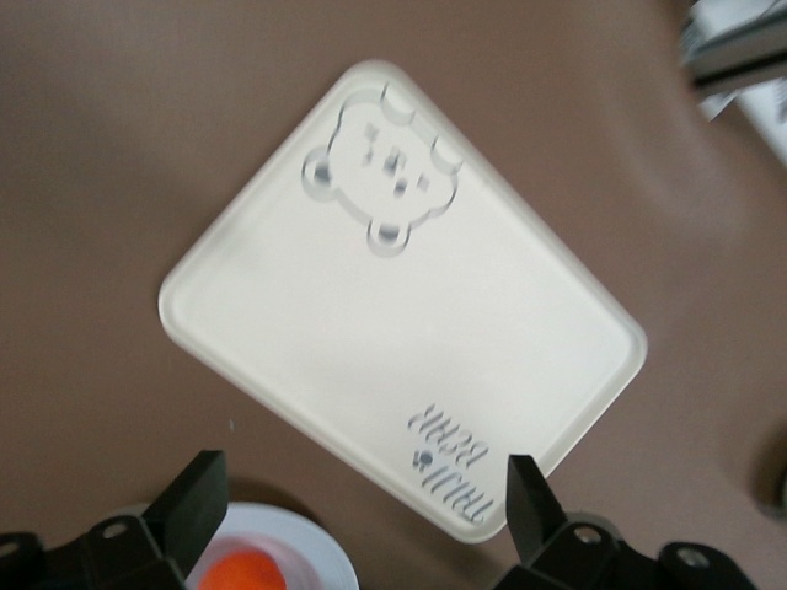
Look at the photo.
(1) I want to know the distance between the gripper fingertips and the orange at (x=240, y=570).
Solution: Around 29.3 cm
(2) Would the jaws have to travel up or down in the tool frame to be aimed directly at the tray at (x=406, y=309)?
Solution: Up
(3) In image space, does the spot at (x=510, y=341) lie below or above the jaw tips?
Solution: Above
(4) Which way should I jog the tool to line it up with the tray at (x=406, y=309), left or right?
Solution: Right
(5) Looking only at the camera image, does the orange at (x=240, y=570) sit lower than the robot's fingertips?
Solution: Yep
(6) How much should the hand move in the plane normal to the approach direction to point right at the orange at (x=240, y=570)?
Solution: Left 11.7 cm, then down 17.5 cm
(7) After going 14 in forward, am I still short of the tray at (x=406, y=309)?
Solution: Nope
